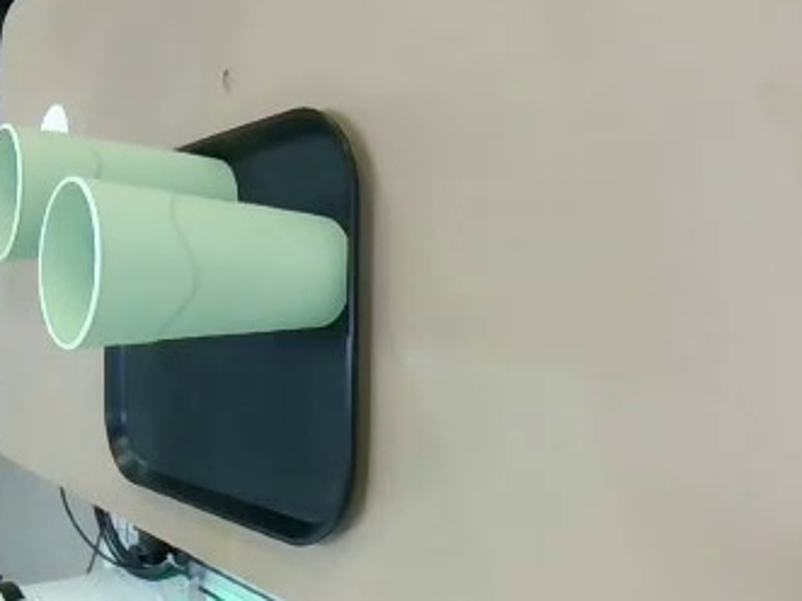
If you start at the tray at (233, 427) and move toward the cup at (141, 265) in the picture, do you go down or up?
Up
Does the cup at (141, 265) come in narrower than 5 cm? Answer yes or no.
No
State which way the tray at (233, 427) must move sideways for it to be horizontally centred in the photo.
Right
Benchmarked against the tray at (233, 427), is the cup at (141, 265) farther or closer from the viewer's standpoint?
Closer
